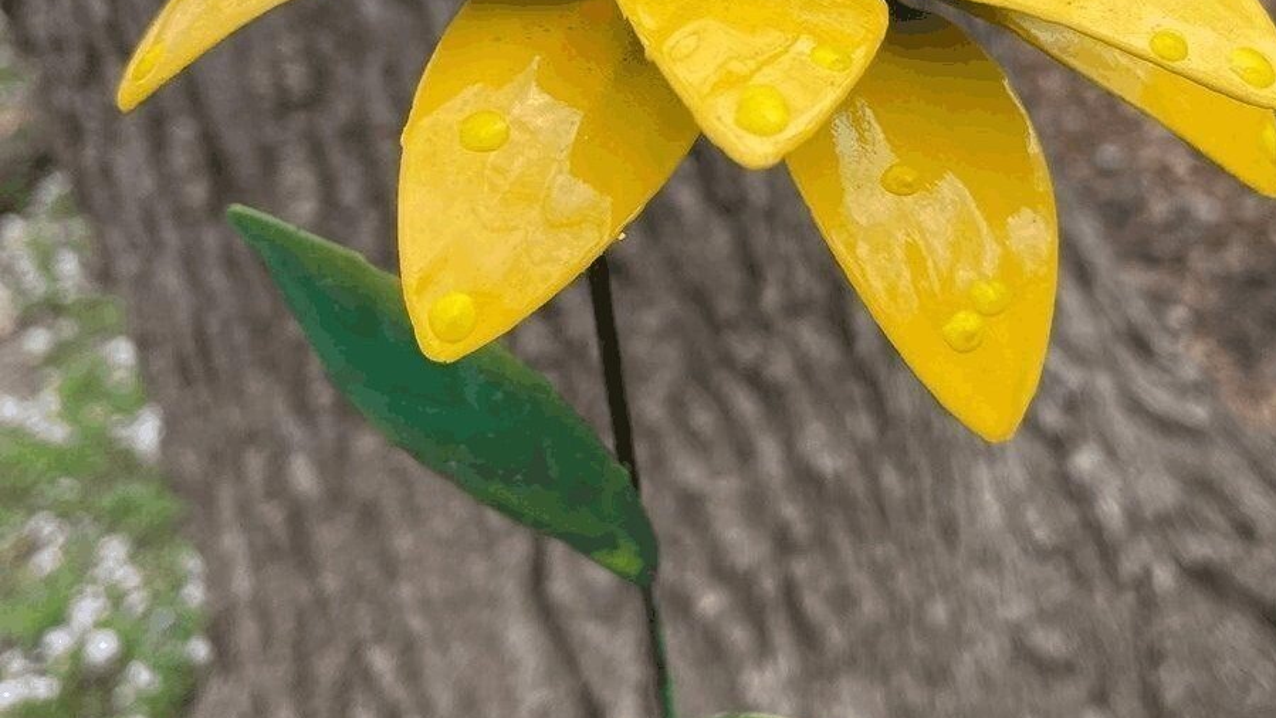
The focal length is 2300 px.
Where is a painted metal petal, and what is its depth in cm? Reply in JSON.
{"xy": [943, 217], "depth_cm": 39.2}
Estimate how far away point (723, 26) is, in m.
0.366
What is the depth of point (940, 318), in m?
0.387
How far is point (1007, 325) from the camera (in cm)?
39.2
